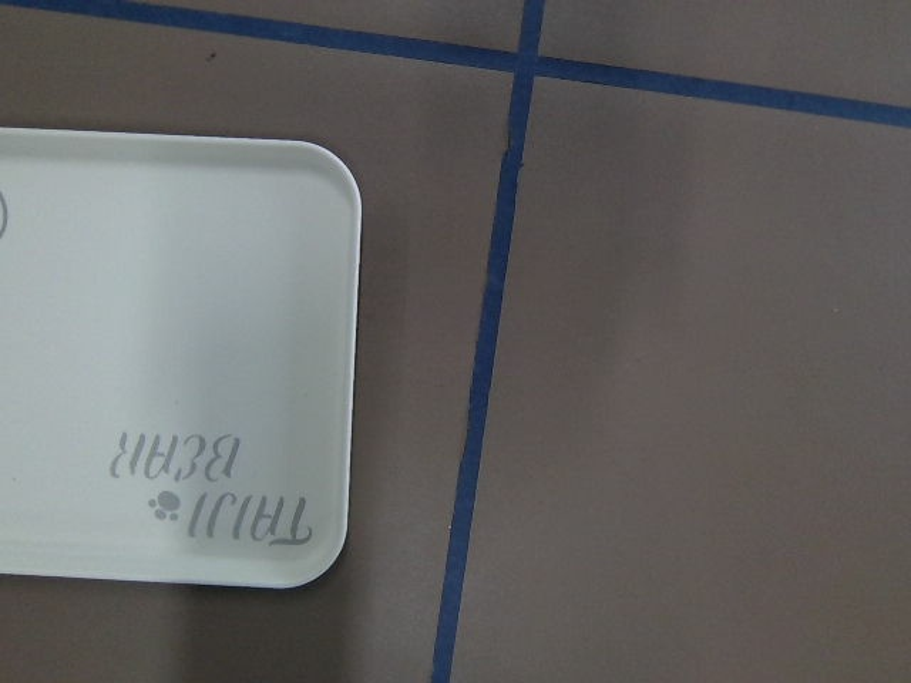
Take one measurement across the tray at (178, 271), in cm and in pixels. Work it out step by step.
Actual size ≈ 22.6 cm
Edges: (162, 580), (182, 137)
Apparent size = √((182 − 162)² + (580 − 137)²) = 443 px
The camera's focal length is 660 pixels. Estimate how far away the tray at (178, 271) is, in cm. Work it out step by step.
Distance from the camera = focal length × actual size ÷ apparent size = 660 × 22.6 ÷ 443 = 33.7 cm
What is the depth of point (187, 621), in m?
0.342
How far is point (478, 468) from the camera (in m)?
0.341
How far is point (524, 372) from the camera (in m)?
0.340
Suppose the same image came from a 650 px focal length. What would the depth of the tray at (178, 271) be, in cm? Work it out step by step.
Distance from the camera = focal length × actual size ÷ apparent size = 650 × 22.6 ÷ 443 = 33.2 cm
